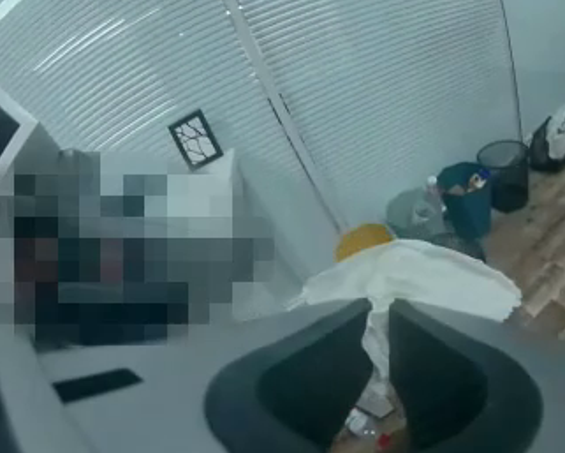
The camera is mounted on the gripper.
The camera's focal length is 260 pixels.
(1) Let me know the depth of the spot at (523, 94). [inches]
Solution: About 33.2 inches.
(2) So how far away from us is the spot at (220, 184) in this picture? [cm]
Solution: About 59.9 centimetres.
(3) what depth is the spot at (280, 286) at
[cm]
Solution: About 116.8 centimetres.
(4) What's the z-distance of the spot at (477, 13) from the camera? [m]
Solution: About 0.662 metres.
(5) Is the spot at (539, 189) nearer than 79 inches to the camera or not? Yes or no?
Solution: Yes.
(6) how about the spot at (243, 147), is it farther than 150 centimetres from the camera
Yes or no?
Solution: No.
